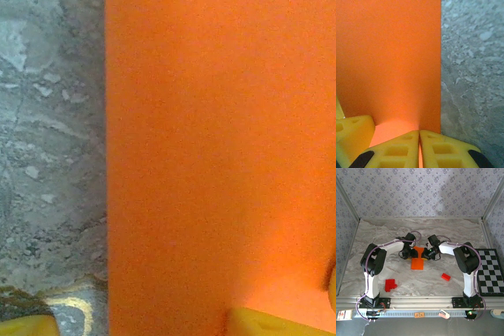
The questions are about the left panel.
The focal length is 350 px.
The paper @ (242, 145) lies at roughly 84 mm from the camera.
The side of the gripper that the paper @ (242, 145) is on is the right.
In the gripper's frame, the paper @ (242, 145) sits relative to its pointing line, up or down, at 47 mm up.
